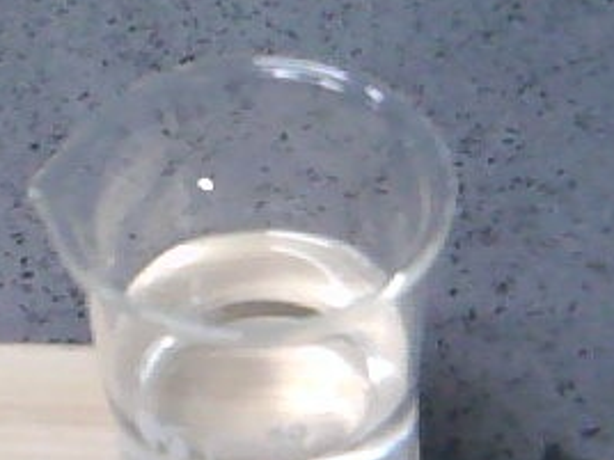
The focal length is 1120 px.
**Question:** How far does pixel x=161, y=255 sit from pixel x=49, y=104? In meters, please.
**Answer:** ~0.149 m.

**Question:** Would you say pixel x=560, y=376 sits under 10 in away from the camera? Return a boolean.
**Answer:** True

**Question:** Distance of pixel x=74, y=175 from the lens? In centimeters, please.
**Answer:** ~13.7 cm.

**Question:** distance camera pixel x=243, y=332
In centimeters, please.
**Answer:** ~12.6 cm.

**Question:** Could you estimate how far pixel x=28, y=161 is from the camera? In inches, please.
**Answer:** ~10.1 in.

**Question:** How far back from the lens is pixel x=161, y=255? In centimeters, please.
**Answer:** ~13.3 cm.

